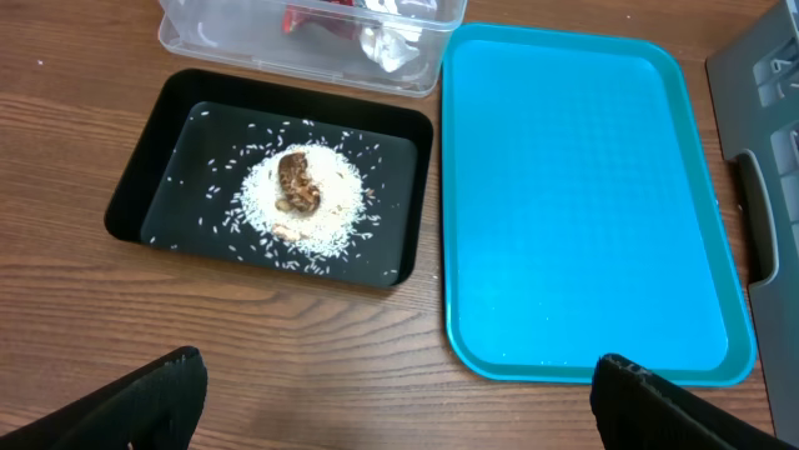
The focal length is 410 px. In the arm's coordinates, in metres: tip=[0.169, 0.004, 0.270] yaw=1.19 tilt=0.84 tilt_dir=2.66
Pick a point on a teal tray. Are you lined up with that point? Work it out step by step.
Teal tray: pixel (589, 266)
Where the gripper would land, going straight down: (361, 380)
Error right in the picture ~ 0.226 m
Error up in the picture ~ 0.111 m
Picture right, in the arm's axes = (cos(yaw), sin(yaw)) = (cos(1.19), sin(1.19)) = (0.372, 0.928)
Picture up, in the arm's axes = (-sin(yaw), cos(yaw)) = (-0.928, 0.372)
Move = error right * picture right + error up * picture up = 0.226 * (0.372, 0.928) + 0.111 * (-0.928, 0.372) = (-0.019, 0.251) m
Target = tip + move = (0.169, 0.004) + (-0.019, 0.251) = (0.150, 0.255) m
Distance to move = sqrt((-0.019)**2 + 0.251**2) = 0.252 m
Lined up (within 0.02 m)? 0.252 >= 0.02, so no
